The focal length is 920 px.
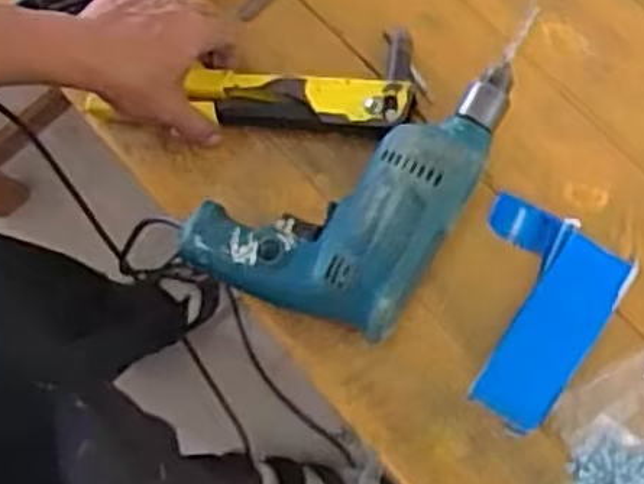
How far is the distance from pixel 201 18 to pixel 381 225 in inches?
8.01

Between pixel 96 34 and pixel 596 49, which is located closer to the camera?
pixel 96 34

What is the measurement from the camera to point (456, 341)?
2.156 ft

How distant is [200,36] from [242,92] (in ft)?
0.197

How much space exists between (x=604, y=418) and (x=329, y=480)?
741mm

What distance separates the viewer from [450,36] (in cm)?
70.5

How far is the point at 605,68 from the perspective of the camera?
685mm

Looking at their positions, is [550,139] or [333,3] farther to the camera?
[333,3]

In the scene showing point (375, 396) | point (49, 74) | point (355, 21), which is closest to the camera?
point (49, 74)

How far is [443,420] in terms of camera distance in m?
0.647

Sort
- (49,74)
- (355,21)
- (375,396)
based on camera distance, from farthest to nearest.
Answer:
(355,21) > (375,396) > (49,74)

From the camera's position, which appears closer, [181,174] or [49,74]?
[49,74]

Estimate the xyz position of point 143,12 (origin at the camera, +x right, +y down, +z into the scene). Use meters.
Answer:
(-0.122, -0.159, 0.648)

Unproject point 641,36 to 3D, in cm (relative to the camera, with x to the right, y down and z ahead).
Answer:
(25.0, -16.0, 68.7)

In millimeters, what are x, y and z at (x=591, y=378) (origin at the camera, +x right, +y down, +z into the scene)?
(188, 96, 632)

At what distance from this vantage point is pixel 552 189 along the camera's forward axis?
670mm

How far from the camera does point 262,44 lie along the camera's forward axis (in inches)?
29.27

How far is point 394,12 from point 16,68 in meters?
0.290

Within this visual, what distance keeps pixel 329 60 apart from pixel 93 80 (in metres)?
0.200

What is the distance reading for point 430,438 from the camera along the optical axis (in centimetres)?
64.8

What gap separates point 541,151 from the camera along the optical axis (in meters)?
0.676

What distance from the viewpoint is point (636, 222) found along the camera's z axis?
651 mm

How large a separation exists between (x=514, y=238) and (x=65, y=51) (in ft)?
1.078
